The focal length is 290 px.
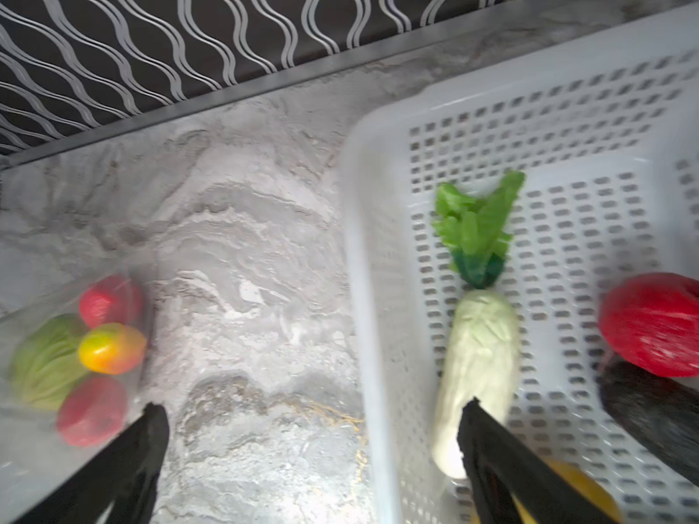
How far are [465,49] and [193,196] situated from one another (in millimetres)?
334

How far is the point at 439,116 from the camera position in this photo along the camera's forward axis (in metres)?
0.198

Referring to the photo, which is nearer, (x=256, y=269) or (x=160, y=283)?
(x=256, y=269)

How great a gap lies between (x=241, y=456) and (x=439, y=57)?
0.436 metres

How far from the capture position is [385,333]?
19.6 centimetres

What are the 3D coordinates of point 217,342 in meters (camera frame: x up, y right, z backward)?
(-0.086, -0.151, -0.318)

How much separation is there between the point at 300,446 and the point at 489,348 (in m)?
0.199

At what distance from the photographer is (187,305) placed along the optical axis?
0.330m

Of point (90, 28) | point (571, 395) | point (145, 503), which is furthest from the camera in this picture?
point (90, 28)

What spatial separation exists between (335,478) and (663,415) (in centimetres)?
24.1

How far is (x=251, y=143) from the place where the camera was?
13.17 inches

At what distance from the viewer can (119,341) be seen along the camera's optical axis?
11.03 inches

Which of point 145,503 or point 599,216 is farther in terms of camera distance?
point 599,216

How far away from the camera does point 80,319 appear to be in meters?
0.290

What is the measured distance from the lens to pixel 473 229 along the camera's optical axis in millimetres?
258

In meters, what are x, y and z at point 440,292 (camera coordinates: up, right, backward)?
(-0.025, 0.079, -0.276)

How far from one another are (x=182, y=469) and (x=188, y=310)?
16.4 centimetres

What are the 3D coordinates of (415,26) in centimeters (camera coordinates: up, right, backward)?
(24.7, 7.1, -33.2)

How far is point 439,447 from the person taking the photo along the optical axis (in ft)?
0.747

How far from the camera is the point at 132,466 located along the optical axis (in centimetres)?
6.9

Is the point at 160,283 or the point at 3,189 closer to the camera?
the point at 160,283

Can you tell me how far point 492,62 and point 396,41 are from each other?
105 millimetres

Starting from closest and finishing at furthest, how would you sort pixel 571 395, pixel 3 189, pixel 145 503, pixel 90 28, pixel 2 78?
1. pixel 145 503
2. pixel 571 395
3. pixel 90 28
4. pixel 2 78
5. pixel 3 189
